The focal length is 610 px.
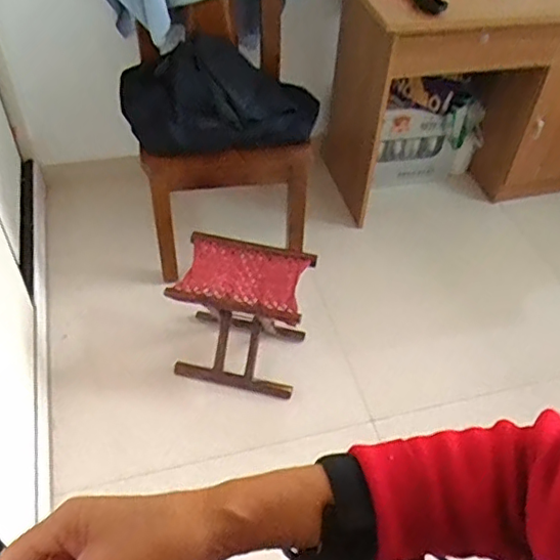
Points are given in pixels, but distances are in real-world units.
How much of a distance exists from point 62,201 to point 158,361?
559 millimetres

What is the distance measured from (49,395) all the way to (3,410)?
0.420 feet

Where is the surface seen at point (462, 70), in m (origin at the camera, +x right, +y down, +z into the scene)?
(0.548, -0.630, 1.813)

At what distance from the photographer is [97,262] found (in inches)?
72.22

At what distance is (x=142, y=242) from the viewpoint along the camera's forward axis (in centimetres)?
179.6

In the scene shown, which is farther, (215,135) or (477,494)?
(215,135)

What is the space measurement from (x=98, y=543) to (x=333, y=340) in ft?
4.693

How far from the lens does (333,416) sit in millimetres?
1609

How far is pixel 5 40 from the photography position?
5.782 feet

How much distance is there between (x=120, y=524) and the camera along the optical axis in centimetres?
33.5

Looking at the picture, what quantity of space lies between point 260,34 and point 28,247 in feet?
3.041

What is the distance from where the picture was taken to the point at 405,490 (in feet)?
1.151

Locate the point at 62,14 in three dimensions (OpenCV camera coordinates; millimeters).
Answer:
(-595, -729, 1712)

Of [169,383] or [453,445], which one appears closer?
[453,445]

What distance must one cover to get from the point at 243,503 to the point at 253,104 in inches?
56.92

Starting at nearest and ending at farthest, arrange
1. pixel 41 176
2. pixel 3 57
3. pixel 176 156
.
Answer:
1. pixel 176 156
2. pixel 3 57
3. pixel 41 176

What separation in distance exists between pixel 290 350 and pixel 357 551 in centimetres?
133.2

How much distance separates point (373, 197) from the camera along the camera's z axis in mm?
2247

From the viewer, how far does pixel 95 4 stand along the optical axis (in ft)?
5.518

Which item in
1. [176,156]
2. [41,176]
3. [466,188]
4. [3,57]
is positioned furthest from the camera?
[466,188]

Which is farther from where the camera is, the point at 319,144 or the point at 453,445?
the point at 319,144

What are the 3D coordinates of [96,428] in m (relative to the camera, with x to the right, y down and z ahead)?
(-0.468, 0.381, 1.591)

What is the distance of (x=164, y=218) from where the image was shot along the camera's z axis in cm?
173.5
